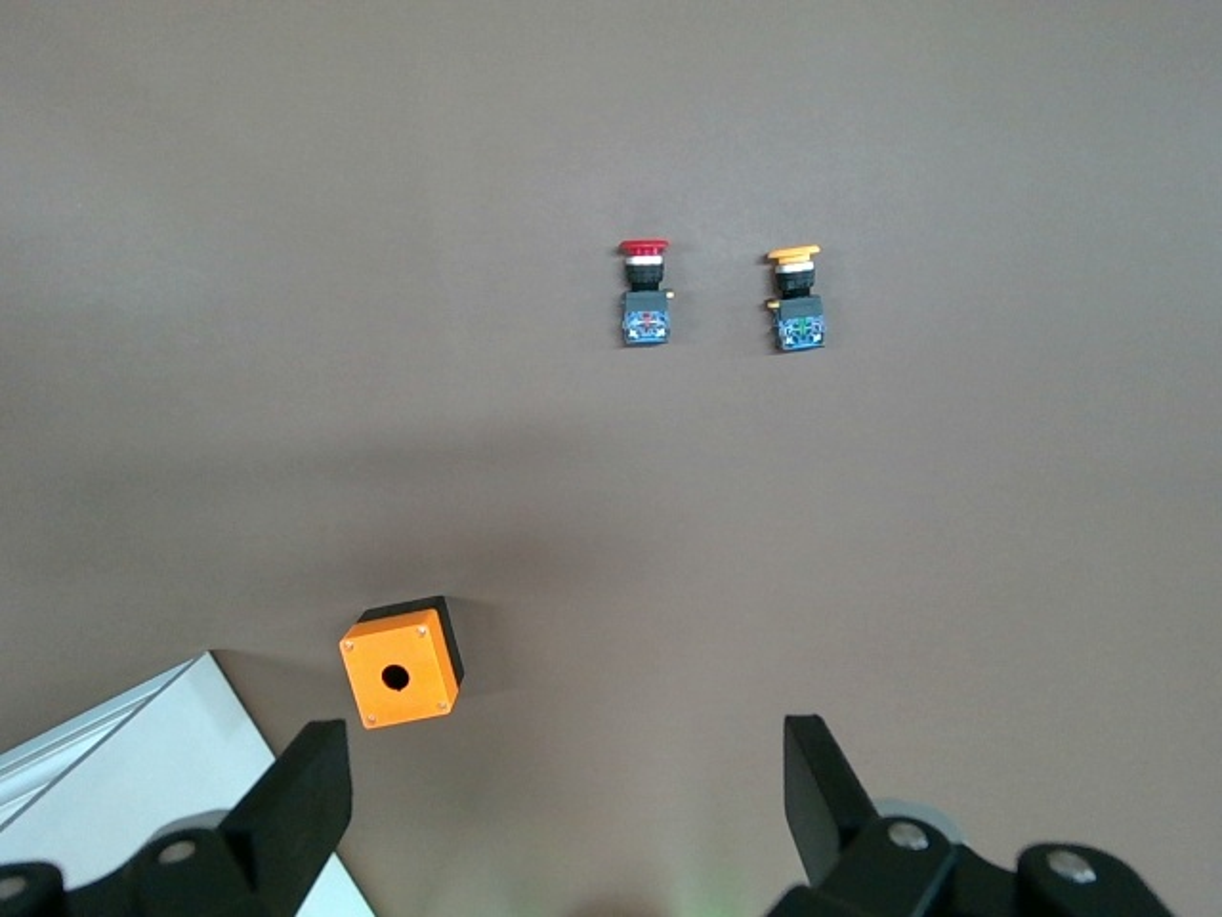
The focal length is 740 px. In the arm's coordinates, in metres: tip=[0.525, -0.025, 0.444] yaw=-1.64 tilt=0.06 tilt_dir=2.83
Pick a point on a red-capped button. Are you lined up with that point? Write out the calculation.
Red-capped button: pixel (634, 247)
Where the gripper would land: (604, 441)
Offset right in the image ≈ 0.025 m
Offset up in the image ≈ 0.149 m
Image right, in the arm's axes = (cos(yaw), sin(yaw)) = (cos(-1.64), sin(-1.64)) = (-0.069, -0.998)
Image up, in the arm's axes = (-sin(yaw), cos(yaw)) = (0.998, -0.069)
Move = offset right × image right + offset up × image up = 0.025 × (-0.069, -0.998) + 0.149 × (0.998, -0.069) = (0.147, -0.035) m
New position = tip + move = (0.525, -0.025) + (0.147, -0.035) = (0.672, -0.060) m
Length of the move = √(0.147² + (-0.035)²) = 0.151 m
Lined up (within 0.02 m)? 0.151 ≥ 0.02, so no
